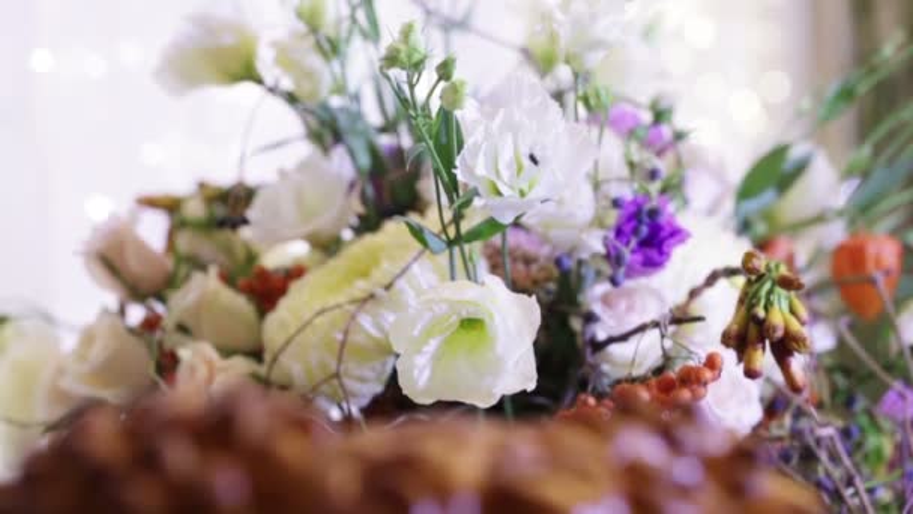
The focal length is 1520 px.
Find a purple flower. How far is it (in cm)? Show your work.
Location: (643, 236)
Opposite edges: (616, 272), (667, 199)
Apparent size = √((667 - 616)² + (272 - 199)²) = 89 px
True size ≈ 4.4 cm
Depth = focal length × true size / apparent size = 1520 × 4.4 / 89 = 75.1 cm
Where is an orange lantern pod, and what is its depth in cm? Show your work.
Location: (867, 265)
Opposite edges: (856, 314), (874, 235)
Apparent size = √((874 - 856)² + (314 - 235)²) = 81 px
True size ≈ 5.0 cm
Depth = focal length × true size / apparent size = 1520 × 5.0 / 81 = 93.8 cm
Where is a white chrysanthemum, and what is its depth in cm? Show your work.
Location: (332, 322)
Opposite edges: (290, 385), (410, 236)
Apparent size = √((410 - 290)² + (385 - 236)²) = 191 px
True size ≈ 9.7 cm
Depth = focal length × true size / apparent size = 1520 × 9.7 / 191 = 77.2 cm
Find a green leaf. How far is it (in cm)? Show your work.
Location: (769, 182)
Opposite edges: (736, 218), (802, 152)
Apparent size = √((802 - 736)² + (218 - 152)²) = 93 px
True size ≈ 5.8 cm
Depth = focal length × true size / apparent size = 1520 × 5.8 / 93 = 94.8 cm
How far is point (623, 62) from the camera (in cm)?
82.5
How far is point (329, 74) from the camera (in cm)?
84.2
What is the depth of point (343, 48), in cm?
84.7
